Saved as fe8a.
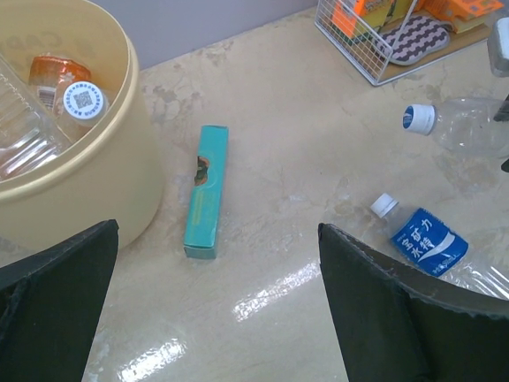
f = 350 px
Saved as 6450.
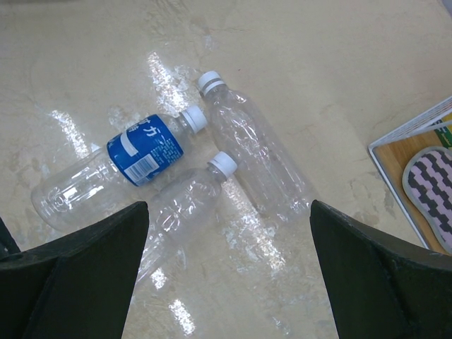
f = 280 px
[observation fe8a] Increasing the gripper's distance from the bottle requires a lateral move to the left.
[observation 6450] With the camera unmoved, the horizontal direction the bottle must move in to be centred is right.
